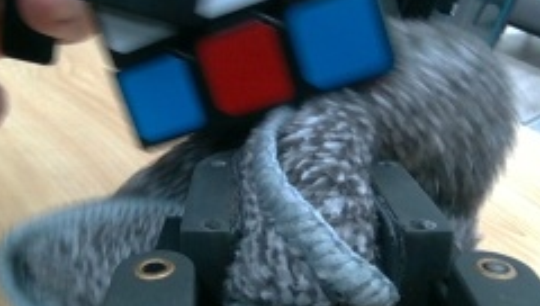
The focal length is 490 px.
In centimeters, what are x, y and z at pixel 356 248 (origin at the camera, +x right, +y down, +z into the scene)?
(1.3, 1.4, 7.4)

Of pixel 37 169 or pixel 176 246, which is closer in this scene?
pixel 176 246

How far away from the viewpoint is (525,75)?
273.7 centimetres

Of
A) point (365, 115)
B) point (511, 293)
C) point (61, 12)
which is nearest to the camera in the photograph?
point (511, 293)

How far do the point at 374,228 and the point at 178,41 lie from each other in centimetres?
5.0

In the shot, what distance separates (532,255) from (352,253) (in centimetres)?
28.7

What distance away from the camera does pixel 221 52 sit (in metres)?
0.10

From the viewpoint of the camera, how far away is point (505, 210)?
0.35 meters

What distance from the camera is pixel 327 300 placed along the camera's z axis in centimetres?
7.2

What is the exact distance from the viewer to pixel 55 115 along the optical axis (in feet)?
1.11

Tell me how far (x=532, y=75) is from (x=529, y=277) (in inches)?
121.13

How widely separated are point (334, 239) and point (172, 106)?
0.149 ft

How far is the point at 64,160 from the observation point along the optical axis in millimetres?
297

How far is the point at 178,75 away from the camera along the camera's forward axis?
97mm

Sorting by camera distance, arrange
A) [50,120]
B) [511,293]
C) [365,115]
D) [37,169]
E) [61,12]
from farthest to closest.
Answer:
1. [50,120]
2. [37,169]
3. [61,12]
4. [365,115]
5. [511,293]

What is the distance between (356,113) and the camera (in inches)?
3.47

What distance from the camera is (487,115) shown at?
114 millimetres

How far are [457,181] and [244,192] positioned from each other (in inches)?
2.25

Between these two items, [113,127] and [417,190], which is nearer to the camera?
[417,190]

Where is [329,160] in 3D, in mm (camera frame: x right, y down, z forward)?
(10, 1, 81)

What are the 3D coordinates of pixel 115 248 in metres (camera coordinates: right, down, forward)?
(-0.031, 0.019, 0.096)

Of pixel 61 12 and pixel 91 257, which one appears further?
pixel 61 12

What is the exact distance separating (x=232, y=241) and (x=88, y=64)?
1.261 feet
